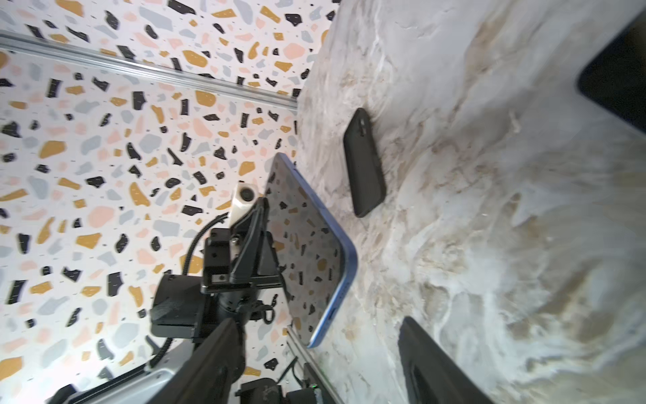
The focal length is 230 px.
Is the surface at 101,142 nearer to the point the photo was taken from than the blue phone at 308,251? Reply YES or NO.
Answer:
NO
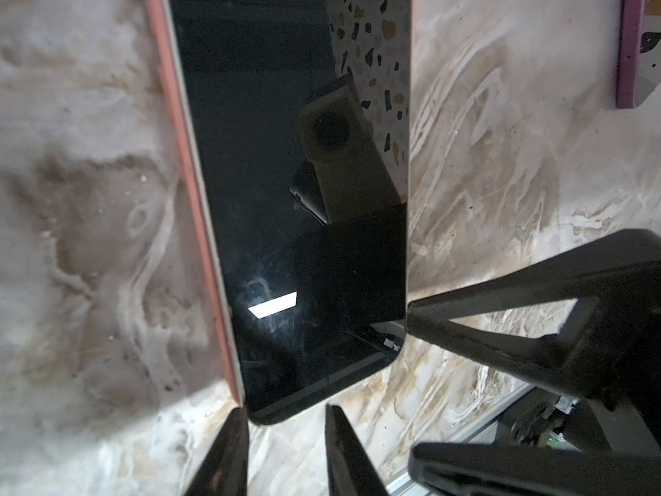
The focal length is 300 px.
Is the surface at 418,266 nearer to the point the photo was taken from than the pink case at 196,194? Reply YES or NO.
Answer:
NO
